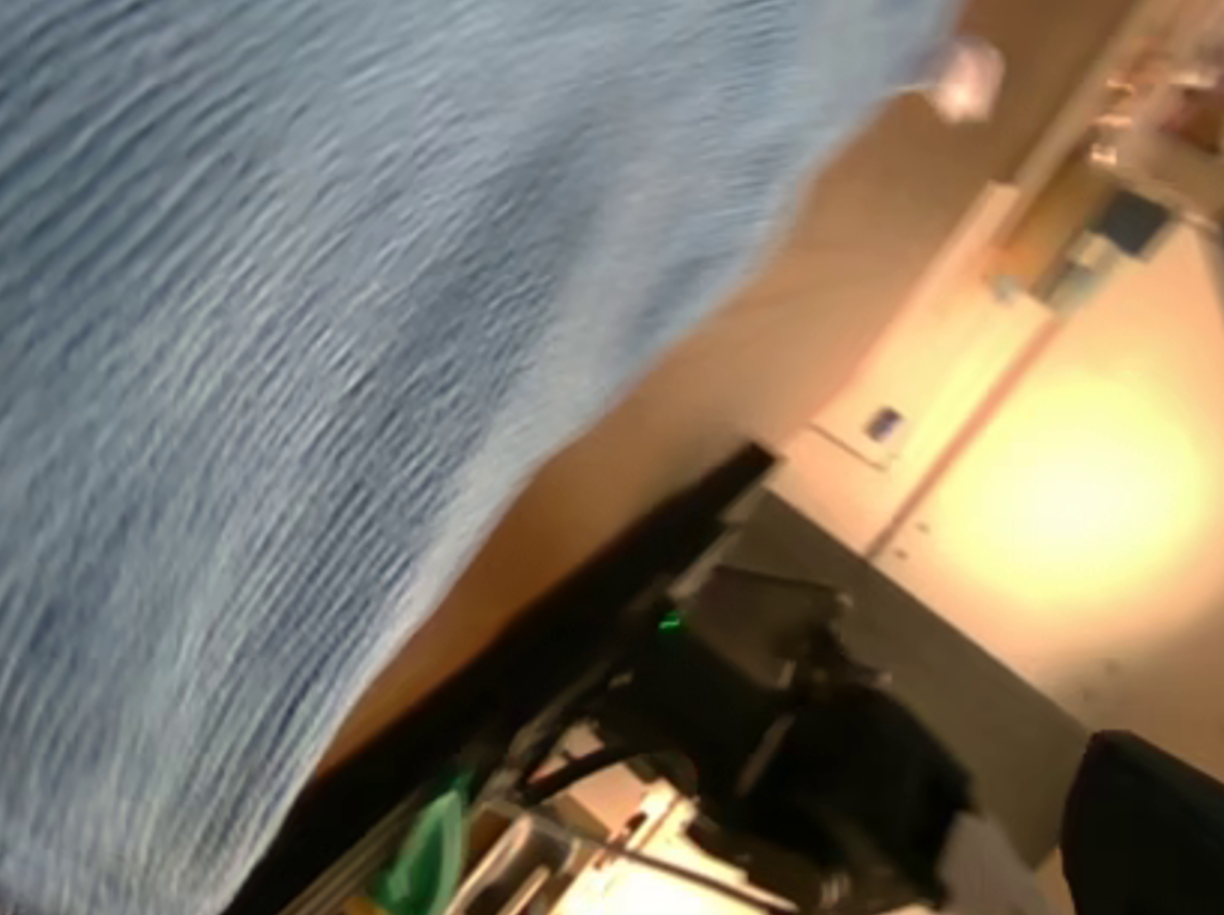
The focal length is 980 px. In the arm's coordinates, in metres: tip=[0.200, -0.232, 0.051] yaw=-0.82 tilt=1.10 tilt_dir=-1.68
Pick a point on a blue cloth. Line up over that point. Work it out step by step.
Blue cloth: at (202, 204)
Going straight down, the gripper lands at: (148, 396)
Error right in the picture ≈ 0.018 m
Error up in the picture ≈ 0.018 m
Picture right, in the arm's axes = (cos(yaw), sin(yaw)) = (cos(-0.82), sin(-0.82)) = (0.682, -0.731)
Picture up, in the arm's axes = (-sin(yaw), cos(yaw)) = (0.731, 0.682)
Move = error right * picture right + error up * picture up = 0.018 * (0.682, -0.731) + 0.018 * (0.731, 0.682) = (0.025, -0.001) m
New position = tip + move = (0.200, -0.232) + (0.025, -0.001) = (0.225, -0.233) m
Distance to move = sqrt(0.025^2 + (-0.001)^2) = 0.025 m
Already lined up (within 0.02 m)? 0.025 >= 0.02, so no
